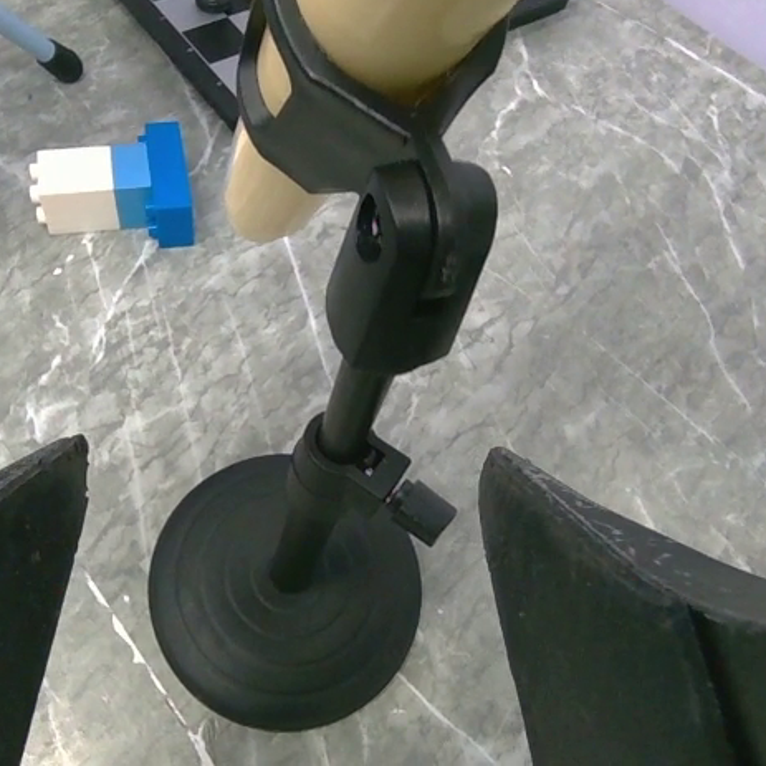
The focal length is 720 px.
the depth move for the blue-and-white block at (106, 187) to reach the tan microphone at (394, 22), relative to the camera, is closer
Horizontal move in the image needed to bring the blue-and-white block at (106, 187) to the tan microphone: right.
Pushing the black mic stand at (282, 571) to the tan microphone moves it, in depth from the camera, closer
If the robot picked up the black mic stand at (282, 571), it would carry it to the blue-and-white block at (106, 187) by moving it to the left in the frame.
